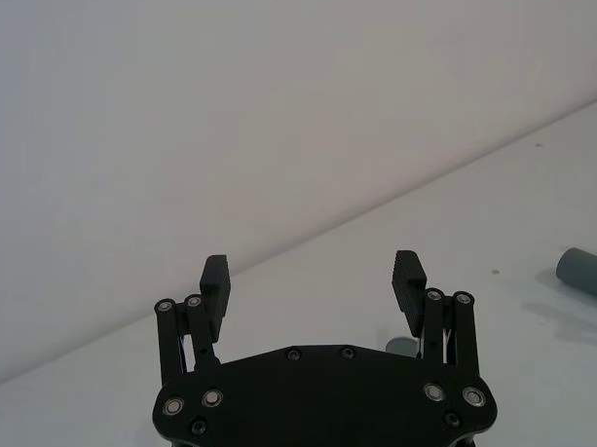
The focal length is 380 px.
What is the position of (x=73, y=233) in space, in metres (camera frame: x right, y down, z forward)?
(-0.204, 0.009, 0.346)

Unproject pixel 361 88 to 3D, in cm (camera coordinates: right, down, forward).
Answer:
(7.0, -15.0, 42.3)

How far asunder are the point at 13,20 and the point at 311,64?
0.243m

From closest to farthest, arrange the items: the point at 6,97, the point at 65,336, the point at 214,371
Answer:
the point at 214,371, the point at 6,97, the point at 65,336

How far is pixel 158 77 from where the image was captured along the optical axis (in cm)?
32.5

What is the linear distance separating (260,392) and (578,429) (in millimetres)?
232

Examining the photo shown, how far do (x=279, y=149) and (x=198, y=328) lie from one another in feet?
0.988

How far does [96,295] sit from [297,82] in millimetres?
294

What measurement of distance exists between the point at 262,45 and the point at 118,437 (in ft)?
1.120

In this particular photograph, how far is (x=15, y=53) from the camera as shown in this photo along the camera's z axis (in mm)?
273

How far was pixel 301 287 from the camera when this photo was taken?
0.382m

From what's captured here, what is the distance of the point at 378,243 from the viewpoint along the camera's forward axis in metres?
0.420

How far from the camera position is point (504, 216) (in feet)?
1.382

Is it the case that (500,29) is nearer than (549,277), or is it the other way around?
(549,277)

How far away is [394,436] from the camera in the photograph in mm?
84

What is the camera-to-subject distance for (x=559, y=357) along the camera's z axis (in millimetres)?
266

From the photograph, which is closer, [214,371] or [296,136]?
[214,371]

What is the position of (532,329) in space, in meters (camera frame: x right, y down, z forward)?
(0.178, 0.081, 0.289)

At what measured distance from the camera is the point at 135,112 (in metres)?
0.328

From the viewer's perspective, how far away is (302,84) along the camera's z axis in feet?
1.273

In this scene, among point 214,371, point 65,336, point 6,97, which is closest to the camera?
point 214,371

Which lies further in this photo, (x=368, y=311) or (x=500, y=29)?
(x=500, y=29)

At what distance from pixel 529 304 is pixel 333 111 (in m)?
0.265
